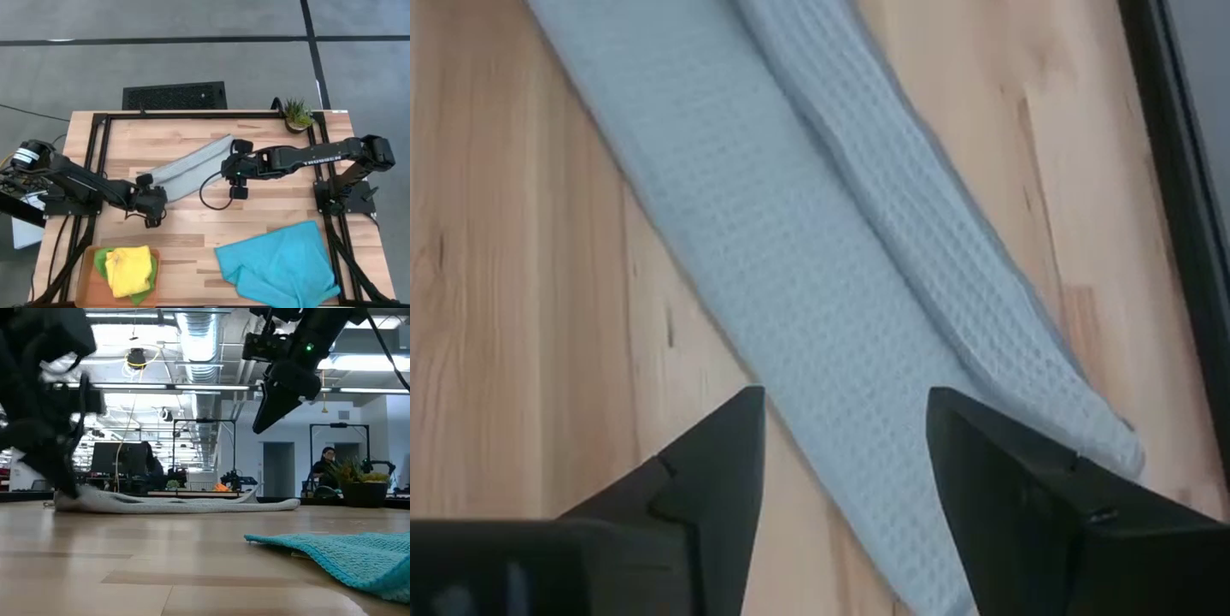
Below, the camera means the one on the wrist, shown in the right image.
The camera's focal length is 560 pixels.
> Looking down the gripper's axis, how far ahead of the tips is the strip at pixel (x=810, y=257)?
about 0.154 meters
